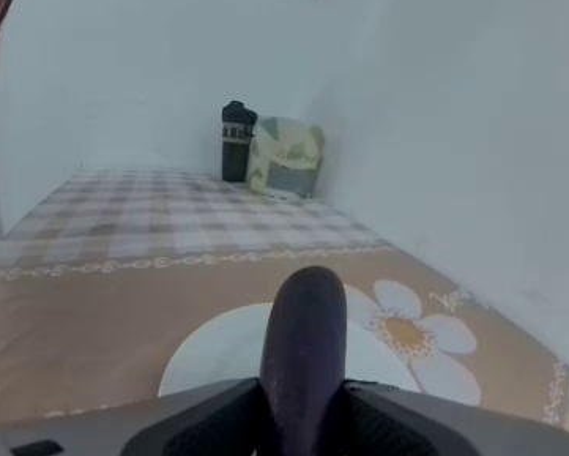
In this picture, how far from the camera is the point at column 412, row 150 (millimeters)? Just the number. 387
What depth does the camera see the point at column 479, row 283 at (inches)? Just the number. 10.9
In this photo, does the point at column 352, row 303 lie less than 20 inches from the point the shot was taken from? yep
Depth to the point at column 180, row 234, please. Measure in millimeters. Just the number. 300
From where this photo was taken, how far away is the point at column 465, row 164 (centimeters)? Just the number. 30.1
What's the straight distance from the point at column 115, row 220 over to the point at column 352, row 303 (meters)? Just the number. 0.333
